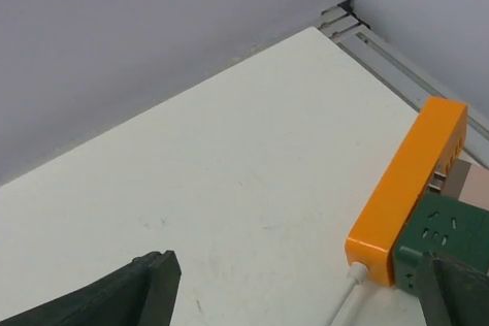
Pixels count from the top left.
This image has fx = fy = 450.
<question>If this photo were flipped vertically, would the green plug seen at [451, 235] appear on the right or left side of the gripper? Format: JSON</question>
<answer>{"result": "right"}</answer>
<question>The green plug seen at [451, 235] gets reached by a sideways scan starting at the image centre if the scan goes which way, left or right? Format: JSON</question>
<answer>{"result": "right"}</answer>
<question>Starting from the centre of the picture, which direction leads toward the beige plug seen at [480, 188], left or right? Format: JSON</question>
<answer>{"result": "right"}</answer>
